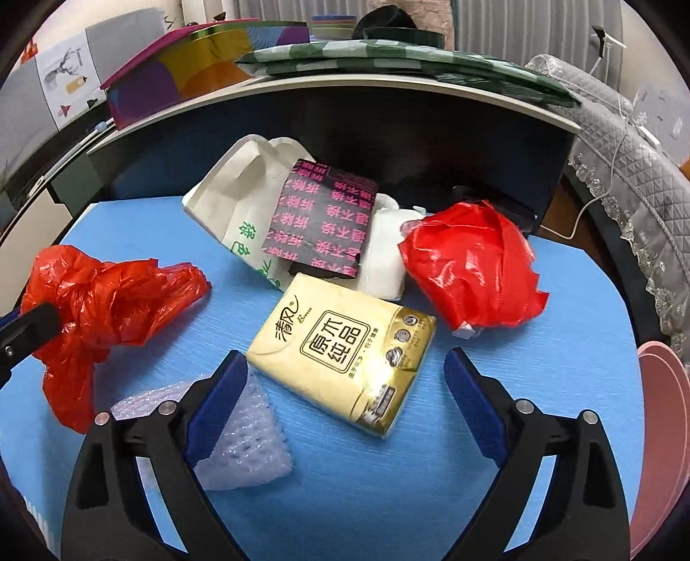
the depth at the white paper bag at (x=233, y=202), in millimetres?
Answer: 139 millimetres.
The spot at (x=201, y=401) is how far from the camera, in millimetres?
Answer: 72 millimetres.
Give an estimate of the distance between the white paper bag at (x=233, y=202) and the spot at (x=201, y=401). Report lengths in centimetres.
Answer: 10.9 centimetres.
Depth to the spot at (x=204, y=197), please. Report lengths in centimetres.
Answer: 12.3 centimetres.
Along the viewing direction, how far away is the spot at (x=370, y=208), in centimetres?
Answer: 14.9 centimetres.
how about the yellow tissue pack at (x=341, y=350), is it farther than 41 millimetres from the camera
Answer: Yes.
